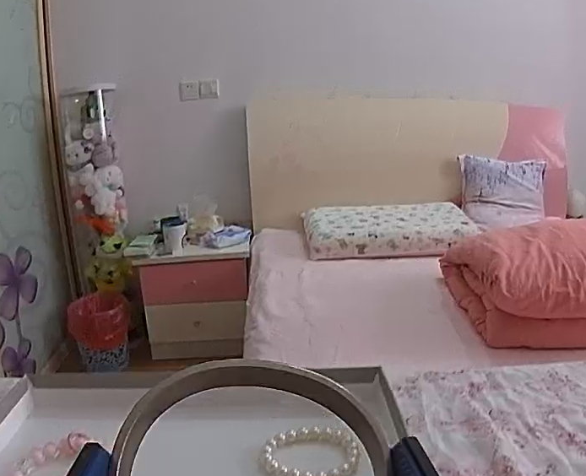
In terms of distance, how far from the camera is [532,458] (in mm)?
336

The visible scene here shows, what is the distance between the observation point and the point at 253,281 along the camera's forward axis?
5.712ft

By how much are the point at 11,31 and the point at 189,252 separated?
119.3 centimetres

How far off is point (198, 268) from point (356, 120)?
3.009ft

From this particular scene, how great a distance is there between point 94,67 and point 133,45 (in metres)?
0.202

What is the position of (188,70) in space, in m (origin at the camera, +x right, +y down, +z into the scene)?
(-0.440, -0.744, 2.175)

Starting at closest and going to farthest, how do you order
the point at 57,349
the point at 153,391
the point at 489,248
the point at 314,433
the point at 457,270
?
1. the point at 153,391
2. the point at 314,433
3. the point at 489,248
4. the point at 457,270
5. the point at 57,349

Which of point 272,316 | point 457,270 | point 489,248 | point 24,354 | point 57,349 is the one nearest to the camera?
point 489,248

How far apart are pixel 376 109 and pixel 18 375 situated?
1799mm

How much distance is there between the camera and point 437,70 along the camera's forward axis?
7.253 feet

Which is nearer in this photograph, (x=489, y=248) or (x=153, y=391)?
(x=153, y=391)

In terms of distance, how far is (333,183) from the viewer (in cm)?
222.9

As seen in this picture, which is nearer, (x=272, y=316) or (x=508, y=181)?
(x=272, y=316)

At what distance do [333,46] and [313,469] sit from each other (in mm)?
2100

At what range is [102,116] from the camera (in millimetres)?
2028

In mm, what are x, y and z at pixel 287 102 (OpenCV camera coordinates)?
(-17, -581, 2180)

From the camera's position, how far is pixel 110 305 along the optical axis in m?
2.045

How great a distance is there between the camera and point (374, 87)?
222.0 cm

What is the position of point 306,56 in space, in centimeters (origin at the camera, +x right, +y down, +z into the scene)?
(6.9, -79.7, 218.3)

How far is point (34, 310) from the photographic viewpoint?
1.899 meters

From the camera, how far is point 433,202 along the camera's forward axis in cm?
224.6

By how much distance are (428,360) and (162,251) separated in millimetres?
1245

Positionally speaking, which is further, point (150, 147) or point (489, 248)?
point (150, 147)
